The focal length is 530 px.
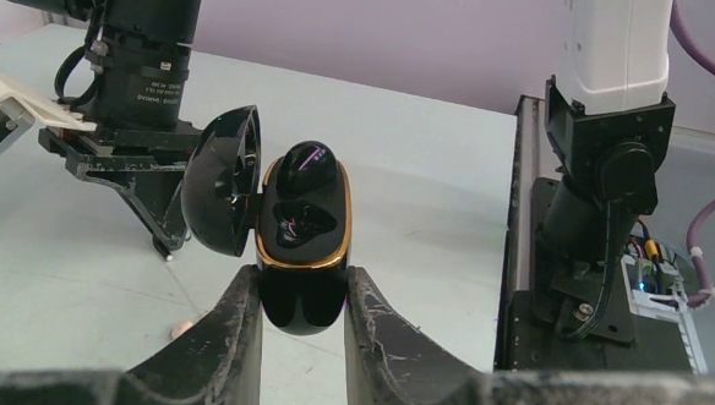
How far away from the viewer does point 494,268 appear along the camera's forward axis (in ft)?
1.44

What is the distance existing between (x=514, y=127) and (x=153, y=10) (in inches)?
18.43

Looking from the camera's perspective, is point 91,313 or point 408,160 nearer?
point 91,313

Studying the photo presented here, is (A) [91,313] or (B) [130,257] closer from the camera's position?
(A) [91,313]

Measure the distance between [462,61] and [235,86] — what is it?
299mm

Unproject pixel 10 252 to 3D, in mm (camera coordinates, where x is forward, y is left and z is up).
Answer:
(388, 271, -39)

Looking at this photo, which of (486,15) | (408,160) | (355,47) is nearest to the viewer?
(408,160)

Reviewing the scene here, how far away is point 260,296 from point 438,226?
14.49 inches

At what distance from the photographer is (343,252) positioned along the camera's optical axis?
12.1cm

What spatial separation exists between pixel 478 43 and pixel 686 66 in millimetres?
240

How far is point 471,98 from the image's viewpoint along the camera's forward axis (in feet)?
2.42

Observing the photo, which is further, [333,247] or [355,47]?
[355,47]

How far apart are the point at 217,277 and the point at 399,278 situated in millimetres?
141

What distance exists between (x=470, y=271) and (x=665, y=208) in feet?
0.78

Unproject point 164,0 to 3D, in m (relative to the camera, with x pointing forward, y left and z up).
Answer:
(0.293, 0.110, 0.115)

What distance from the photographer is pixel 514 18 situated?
2.194ft

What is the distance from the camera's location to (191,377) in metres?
0.07

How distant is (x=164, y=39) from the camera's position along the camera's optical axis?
0.30 meters

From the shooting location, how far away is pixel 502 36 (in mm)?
682

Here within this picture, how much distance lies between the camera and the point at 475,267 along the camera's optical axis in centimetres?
43.7

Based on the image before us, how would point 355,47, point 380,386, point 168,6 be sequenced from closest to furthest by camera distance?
1. point 380,386
2. point 168,6
3. point 355,47

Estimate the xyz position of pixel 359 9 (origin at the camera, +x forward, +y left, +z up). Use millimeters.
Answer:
(703, -1, 256)

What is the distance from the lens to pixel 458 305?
1.314ft
